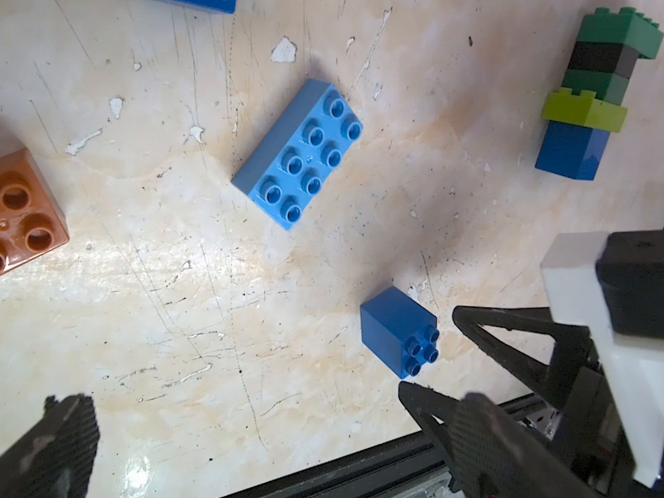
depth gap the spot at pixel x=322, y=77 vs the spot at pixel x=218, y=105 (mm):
29
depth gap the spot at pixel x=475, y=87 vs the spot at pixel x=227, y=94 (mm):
107
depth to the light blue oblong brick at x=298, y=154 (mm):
188
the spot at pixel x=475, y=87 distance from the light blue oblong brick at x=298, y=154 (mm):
156
